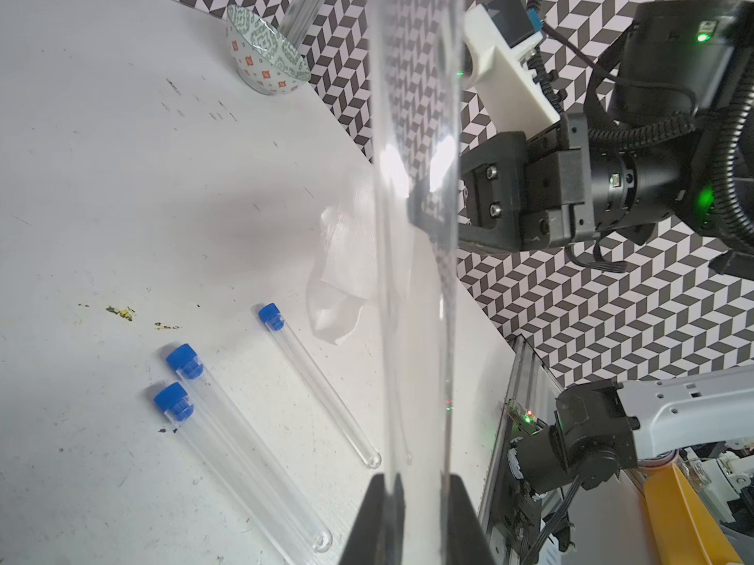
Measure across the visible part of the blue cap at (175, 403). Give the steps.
True span ≈ 2.2 cm
Endpoints: (164, 388), (186, 418)
Span in the image = √((186 − 164)² + (418 − 388)²) = 37 px
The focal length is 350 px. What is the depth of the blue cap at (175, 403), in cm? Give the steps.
Depth = focal length × true span / span in the image = 350 × 2.2 / 37 = 20.8 cm
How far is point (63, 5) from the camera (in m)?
0.337
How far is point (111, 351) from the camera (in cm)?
21.3
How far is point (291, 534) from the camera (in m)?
0.228
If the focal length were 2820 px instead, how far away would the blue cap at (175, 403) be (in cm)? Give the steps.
Depth = focal length × true span / span in the image = 2820 × 2.2 / 37 = 167.7 cm
